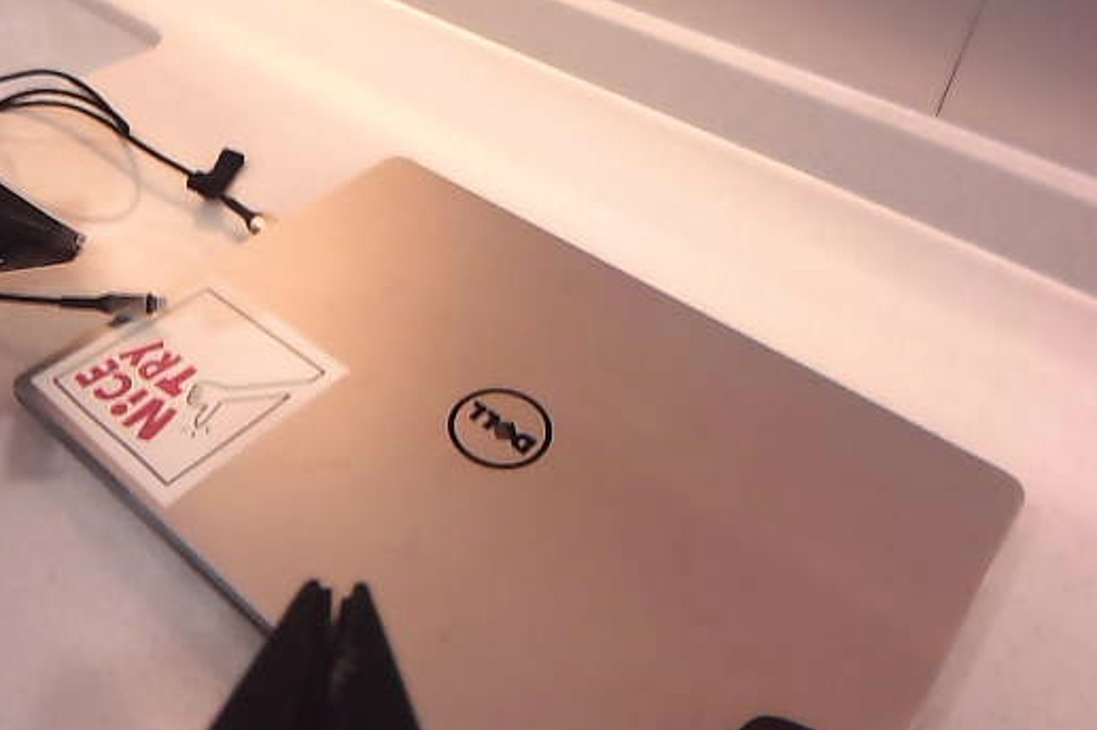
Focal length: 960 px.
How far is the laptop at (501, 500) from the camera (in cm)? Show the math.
Real size ≈ 30.9 cm
Edges: (154, 318), (914, 716)
Size in pixels = sqrt((914 - 154)^2 + (716 - 318)^2) = 858 px
Distance from the camera = focal length * real size / size in pixels = 960 * 30.9 / 858 = 34.6 cm
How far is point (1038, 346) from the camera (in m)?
0.444
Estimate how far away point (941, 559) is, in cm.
33.1
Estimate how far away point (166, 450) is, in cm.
35.9
